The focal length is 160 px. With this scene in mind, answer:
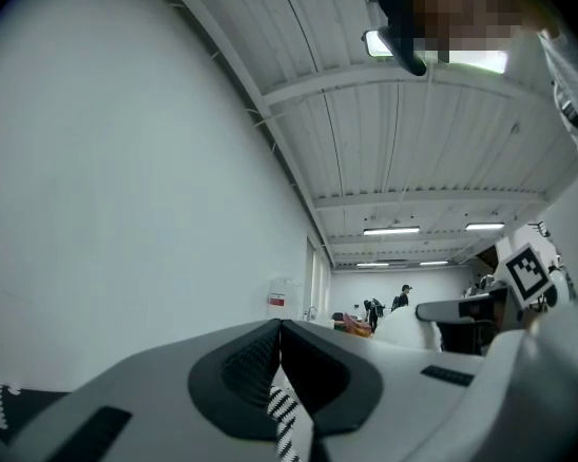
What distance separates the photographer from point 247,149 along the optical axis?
4.309ft

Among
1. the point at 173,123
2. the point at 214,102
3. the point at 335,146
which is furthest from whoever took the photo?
the point at 335,146

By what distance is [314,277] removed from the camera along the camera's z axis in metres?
4.10

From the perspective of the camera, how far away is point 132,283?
0.43 m

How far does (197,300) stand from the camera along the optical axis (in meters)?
0.71

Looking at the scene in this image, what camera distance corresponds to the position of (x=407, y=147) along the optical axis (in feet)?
5.36

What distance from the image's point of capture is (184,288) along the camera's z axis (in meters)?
0.65

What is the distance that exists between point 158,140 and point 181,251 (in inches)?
21.83

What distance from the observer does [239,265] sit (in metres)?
1.10

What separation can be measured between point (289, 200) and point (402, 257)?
449.5 cm

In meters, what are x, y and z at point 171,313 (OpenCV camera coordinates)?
(-0.534, 0.373, 0.561)

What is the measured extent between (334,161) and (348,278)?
4296mm

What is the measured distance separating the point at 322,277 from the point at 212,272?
4146mm

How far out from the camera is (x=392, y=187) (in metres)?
2.34

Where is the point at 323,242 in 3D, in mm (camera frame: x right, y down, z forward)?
(988, 312, 4536)

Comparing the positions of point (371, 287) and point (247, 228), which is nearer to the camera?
point (247, 228)

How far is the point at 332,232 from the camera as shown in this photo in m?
4.17

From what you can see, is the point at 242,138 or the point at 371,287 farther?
the point at 371,287

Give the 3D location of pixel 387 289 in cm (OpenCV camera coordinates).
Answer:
(326.5, 187.1, 461.3)

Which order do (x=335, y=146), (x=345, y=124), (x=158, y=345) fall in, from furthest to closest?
(x=335, y=146) > (x=345, y=124) > (x=158, y=345)

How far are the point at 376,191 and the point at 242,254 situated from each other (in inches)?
95.22

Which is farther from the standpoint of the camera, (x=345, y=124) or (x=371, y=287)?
(x=371, y=287)

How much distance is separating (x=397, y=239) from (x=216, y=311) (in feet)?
14.42
